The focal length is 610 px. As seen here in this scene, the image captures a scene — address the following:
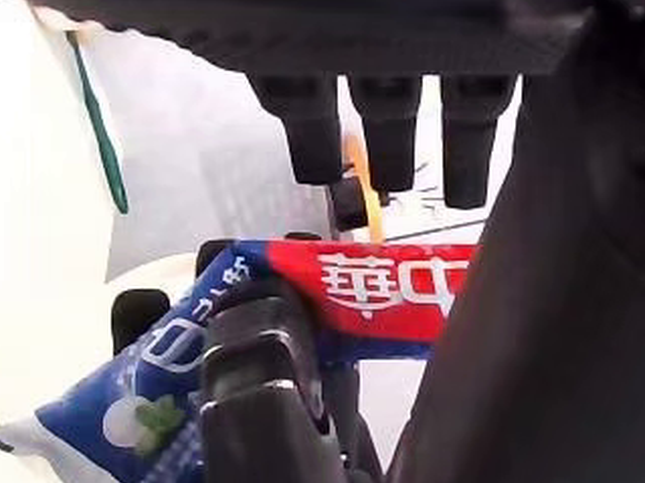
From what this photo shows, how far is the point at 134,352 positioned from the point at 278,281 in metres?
0.032

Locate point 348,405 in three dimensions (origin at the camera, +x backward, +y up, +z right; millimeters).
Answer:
(-147, -38, 7)

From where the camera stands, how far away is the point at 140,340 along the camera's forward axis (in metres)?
0.143

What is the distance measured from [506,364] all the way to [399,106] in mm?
87

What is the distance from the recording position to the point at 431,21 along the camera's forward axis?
5.5 cm

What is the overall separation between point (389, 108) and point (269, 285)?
4.9 cm

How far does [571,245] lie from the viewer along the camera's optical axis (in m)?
0.055

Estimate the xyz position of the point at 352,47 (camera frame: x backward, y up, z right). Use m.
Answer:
(-0.065, 0.021, 0.003)

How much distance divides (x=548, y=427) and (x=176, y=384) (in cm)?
9.4

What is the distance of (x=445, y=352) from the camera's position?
0.074 meters

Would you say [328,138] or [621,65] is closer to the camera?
[621,65]

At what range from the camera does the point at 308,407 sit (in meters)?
0.117

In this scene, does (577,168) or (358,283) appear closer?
(577,168)

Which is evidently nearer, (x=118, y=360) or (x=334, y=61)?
(x=334, y=61)

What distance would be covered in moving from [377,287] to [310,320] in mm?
17

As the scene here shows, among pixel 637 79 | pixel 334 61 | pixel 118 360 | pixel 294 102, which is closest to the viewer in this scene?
pixel 637 79

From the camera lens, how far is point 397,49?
64mm

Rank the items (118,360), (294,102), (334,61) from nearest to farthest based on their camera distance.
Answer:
(334,61), (294,102), (118,360)

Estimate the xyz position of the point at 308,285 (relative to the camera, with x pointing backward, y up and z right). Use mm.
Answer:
(-141, -10, -3)

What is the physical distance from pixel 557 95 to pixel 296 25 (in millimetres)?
27

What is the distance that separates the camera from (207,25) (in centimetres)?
6.3

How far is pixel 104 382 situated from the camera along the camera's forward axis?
0.456 feet

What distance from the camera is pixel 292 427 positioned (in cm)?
11.2
